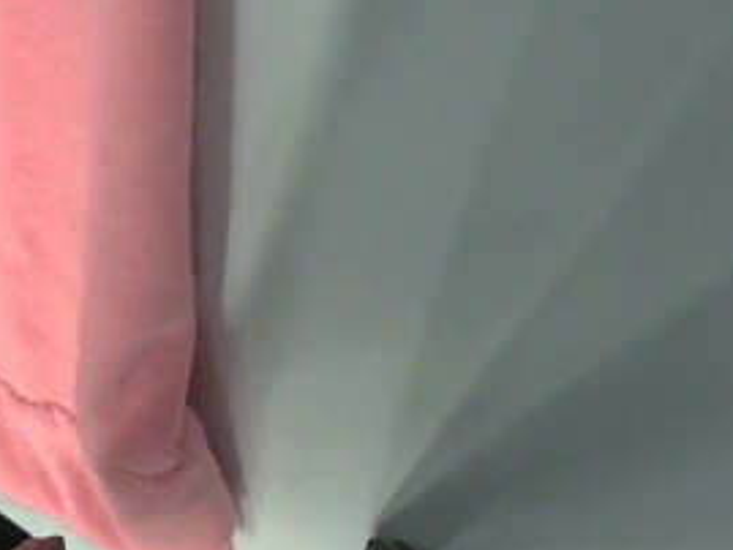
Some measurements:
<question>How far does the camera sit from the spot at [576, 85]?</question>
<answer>4.2 inches</answer>
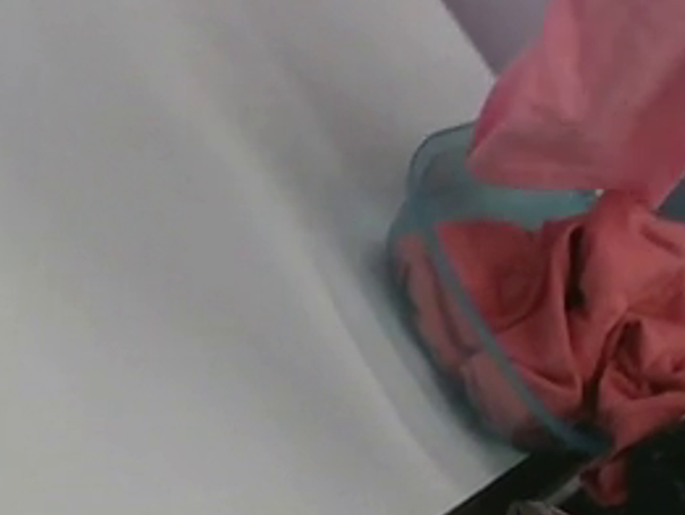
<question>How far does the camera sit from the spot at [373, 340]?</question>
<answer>27.3 inches</answer>
